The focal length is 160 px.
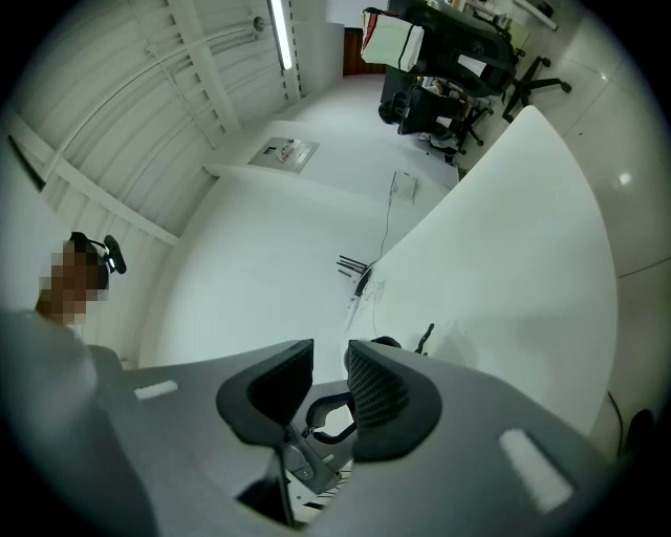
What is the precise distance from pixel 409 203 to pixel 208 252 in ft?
5.873

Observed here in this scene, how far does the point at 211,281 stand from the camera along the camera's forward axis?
117.0cm

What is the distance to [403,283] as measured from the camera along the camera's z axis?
404 millimetres

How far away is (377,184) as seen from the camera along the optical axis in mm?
1184

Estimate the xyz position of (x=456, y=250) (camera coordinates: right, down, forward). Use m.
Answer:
(0.198, -0.021, 0.215)

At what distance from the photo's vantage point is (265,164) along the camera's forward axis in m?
1.262

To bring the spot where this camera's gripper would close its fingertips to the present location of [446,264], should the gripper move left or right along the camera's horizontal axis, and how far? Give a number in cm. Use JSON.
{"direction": "right", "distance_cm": 19.9}

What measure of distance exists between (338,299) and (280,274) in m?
0.482

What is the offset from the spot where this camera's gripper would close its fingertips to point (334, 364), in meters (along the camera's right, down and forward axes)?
(0.027, 0.664, 0.910)

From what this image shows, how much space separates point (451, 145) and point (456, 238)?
6.166ft

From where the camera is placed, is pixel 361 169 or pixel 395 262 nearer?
pixel 395 262

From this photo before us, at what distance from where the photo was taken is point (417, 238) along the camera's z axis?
399 mm

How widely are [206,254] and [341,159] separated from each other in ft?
4.913

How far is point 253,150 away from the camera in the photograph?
133.0cm

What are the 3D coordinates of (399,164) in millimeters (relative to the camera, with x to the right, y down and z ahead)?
(622, -913, 1254)

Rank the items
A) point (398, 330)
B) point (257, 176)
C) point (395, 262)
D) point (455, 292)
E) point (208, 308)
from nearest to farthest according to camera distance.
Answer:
point (455, 292), point (398, 330), point (395, 262), point (208, 308), point (257, 176)

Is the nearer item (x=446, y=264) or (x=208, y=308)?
(x=446, y=264)

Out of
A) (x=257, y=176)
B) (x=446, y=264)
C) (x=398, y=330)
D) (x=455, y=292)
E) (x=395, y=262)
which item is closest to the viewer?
(x=455, y=292)

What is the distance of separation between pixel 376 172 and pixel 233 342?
1.810 m

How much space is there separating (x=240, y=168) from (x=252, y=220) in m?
0.560

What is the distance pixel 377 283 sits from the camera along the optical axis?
0.678 meters

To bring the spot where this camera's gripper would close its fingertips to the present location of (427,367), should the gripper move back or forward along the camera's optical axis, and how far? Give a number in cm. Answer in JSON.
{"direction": "back", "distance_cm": 4.5}

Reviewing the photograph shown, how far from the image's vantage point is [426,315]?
9.47 inches

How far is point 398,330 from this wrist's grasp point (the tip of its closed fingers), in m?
0.277

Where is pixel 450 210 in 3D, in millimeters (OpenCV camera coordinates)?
(233, -105, 263)

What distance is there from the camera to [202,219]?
134.5 centimetres

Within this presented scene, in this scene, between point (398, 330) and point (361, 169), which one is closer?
point (398, 330)
